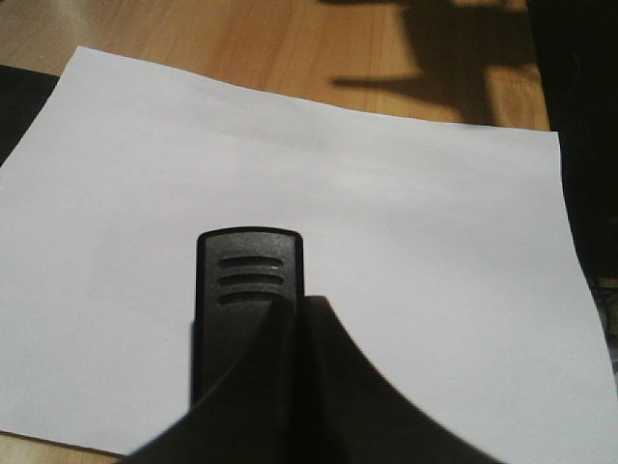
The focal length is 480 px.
1. What distance is the paper at (406,243) from the camera at? A rough figure will do. Don't use digits.
Twenty-five centimetres.
2. Work out how far the surface at (368,252) is from the camera's viewpoint. A rough figure will do. Don't use digits.
Twenty-five centimetres.
3. depth of the stapler at (249,280)
A rough figure will do. Don't use digits.
Fourteen centimetres.
4. Find out if the surface at (334,389) is farther than 20 centimetres from the camera
(Y/N)
N.
5. whats closer to the camera the surface at (226,105) or the surface at (500,207)
The surface at (500,207).
6. Estimate the true distance between the paper at (406,243) and the stapler at (249,280). A rough figure will do. Don't use digits.
Thirteen centimetres.
7. In this image, is the surface at (566,324) over 12 centimetres away from the camera? (Y/N)
Y.
